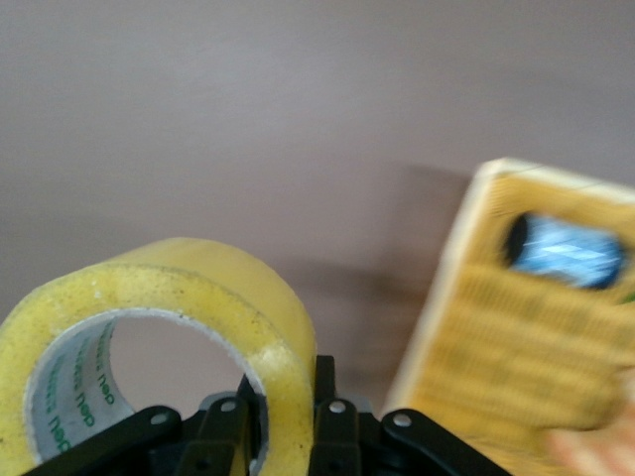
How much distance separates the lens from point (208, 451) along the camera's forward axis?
0.091 meters

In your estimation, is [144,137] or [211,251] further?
[144,137]

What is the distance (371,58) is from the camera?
32.1 centimetres

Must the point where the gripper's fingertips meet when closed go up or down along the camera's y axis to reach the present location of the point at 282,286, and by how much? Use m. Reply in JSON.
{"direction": "up", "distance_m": 0.041}

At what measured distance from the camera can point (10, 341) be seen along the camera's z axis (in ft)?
0.374

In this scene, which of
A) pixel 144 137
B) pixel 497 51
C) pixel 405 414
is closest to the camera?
pixel 405 414

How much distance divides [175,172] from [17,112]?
0.152 metres

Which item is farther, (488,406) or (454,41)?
(488,406)

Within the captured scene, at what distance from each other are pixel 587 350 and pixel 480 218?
0.608 feet

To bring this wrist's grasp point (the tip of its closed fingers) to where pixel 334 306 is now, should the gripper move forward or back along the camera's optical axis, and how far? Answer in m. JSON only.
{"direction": "forward", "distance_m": 0.192}

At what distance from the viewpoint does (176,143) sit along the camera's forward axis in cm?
34.0

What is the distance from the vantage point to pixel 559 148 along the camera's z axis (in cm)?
32.4

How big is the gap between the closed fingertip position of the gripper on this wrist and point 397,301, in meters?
0.204

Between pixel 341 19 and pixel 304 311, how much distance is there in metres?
0.263

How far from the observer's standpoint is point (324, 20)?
318 millimetres

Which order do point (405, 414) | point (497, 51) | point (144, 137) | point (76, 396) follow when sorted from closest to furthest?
point (405, 414), point (76, 396), point (497, 51), point (144, 137)

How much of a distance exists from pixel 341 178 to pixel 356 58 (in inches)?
3.97

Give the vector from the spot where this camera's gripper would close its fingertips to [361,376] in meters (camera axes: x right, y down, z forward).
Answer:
(0.050, 0.070, 0.200)

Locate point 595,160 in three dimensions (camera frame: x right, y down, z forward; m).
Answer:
(0.235, -0.068, 0.324)

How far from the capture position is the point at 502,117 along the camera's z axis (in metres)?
0.323

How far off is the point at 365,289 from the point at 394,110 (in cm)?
15.9

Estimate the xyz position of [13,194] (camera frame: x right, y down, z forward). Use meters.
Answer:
(-0.286, -0.042, 0.355)

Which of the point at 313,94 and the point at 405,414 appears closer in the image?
the point at 405,414

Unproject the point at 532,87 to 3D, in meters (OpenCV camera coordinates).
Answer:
(0.177, -0.127, 0.318)

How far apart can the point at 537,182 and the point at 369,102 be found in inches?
5.77

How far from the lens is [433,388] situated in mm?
361

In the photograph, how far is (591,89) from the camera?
0.316 metres
